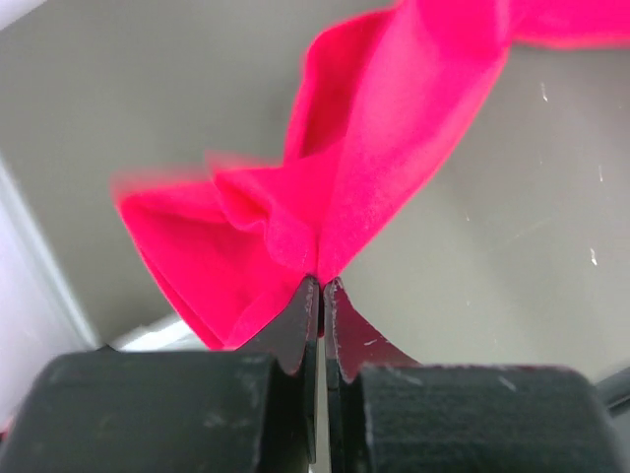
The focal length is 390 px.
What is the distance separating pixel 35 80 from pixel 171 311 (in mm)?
327

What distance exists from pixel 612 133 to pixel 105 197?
0.579m

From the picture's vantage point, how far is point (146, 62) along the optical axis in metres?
0.452

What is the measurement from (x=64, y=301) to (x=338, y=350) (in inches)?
19.72

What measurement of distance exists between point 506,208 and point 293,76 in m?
0.280

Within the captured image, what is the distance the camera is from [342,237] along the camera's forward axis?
0.164 metres

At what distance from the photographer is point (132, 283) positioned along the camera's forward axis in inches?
18.01

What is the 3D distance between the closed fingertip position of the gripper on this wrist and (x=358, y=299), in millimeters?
295

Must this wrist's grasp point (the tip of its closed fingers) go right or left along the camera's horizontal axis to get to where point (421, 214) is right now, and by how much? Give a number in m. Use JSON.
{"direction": "right", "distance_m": 0.112}

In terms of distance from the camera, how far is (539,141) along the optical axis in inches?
16.39

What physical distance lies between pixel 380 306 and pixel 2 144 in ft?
1.638

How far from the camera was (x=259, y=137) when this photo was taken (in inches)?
17.39

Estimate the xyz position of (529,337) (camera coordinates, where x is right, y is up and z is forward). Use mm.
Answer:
(231, -111, 422)

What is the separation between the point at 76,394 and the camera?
33 millimetres

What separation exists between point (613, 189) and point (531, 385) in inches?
19.20

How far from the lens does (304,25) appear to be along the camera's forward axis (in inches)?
17.13

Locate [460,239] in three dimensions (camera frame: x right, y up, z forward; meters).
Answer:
(0.155, -0.003, 0.426)

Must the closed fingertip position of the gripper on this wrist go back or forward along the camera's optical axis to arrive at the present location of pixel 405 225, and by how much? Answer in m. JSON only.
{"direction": "forward", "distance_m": 0.281}

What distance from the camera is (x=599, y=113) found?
411mm

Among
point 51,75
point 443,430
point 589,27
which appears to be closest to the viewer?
point 443,430

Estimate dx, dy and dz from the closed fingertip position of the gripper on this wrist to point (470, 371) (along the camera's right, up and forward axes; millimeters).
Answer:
(12, 7, -116)

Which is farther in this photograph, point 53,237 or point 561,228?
point 53,237

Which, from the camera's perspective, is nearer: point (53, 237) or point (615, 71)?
point (615, 71)

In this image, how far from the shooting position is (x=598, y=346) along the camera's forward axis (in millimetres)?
416

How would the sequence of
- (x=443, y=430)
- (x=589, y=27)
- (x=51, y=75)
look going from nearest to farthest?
(x=443, y=430), (x=589, y=27), (x=51, y=75)

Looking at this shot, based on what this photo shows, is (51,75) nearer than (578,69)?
No

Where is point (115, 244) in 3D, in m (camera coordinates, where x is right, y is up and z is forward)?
(-0.245, -0.009, 0.458)
